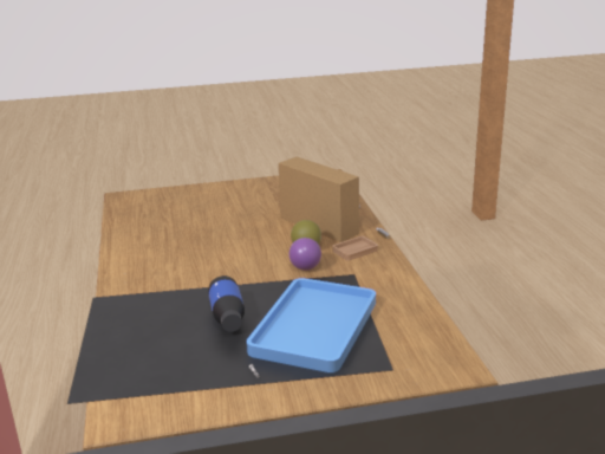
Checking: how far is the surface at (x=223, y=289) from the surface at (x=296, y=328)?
129 millimeters
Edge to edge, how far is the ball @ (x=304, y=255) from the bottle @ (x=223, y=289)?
123 millimeters
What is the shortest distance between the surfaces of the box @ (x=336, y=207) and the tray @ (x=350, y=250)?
17 millimeters
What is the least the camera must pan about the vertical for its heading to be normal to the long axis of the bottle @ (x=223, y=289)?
77 deg
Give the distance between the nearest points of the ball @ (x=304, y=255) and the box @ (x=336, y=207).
91 millimeters
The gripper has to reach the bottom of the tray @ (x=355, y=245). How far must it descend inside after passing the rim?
8 millimeters
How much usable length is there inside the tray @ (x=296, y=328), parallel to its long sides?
198 millimeters
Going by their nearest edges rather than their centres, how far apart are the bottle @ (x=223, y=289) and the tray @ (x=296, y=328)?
25 millimeters
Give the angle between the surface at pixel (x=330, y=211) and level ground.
90 deg
